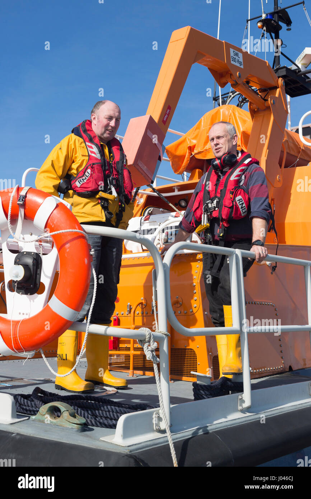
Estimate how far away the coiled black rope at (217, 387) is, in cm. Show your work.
Endpoints: (193, 392), (243, 382)
True span ≈ 27.4 cm
Apparent span = √((243 − 193)² + (392 − 382)²) = 51 px
Focal length ≈ 490 px
Depth = focal length × true span / apparent span = 490 × 27.4 / 51 = 263.3 cm
